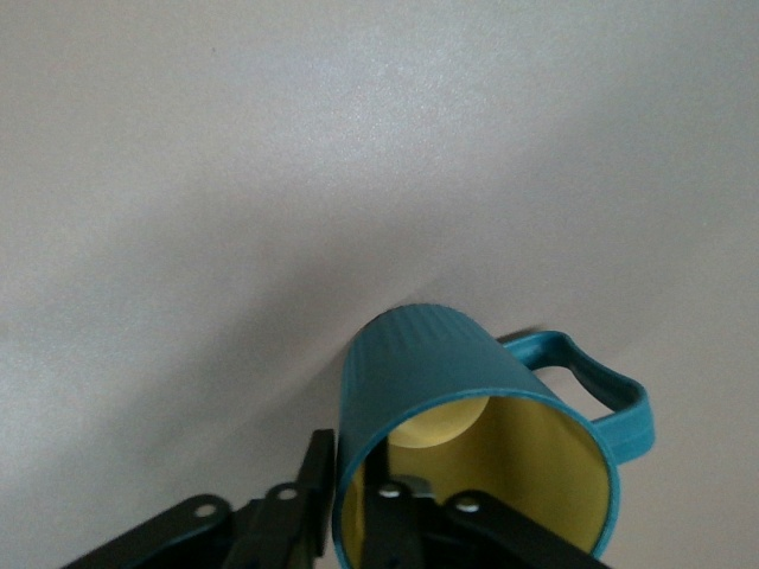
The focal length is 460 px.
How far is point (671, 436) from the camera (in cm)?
23.6
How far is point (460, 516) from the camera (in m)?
0.11
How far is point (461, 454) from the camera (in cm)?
21.2
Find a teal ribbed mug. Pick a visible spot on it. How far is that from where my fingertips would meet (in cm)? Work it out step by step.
Where the fingertips would meet: pixel (352, 453), depth: about 16.4 cm
Teal ribbed mug: pixel (478, 447), depth: about 21.0 cm
Forward = object depth - fingertip depth = 21.0 - 16.4 = 4.6 cm
Right of the fingertips: about 5.5 cm
Down from the fingertips: about 1.4 cm
Distance = sqrt(forward^2 + right^2 + down^2) = sqrt(4.6^2 + 5.5^2 + 1.4^2) = 7.3 cm
